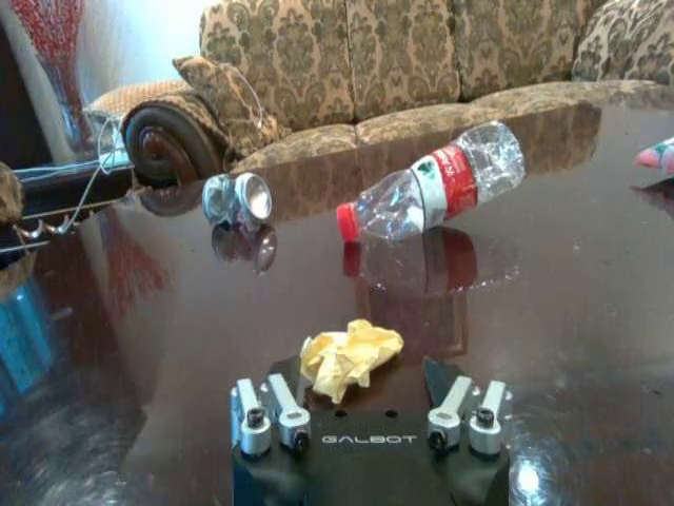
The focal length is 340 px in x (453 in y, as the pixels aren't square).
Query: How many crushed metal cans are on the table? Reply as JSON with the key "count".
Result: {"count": 1}
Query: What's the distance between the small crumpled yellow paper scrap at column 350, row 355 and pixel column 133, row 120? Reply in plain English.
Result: Best guess: 1.29 meters.
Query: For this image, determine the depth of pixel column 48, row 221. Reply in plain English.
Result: The camera is 1.38 meters from pixel column 48, row 221.
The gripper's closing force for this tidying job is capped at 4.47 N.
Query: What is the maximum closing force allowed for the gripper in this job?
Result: The maximum closing force allowed is 4.47 N.
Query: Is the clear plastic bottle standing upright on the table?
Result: No, the bottle is lying on its side.
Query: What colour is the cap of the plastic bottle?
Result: Bright red
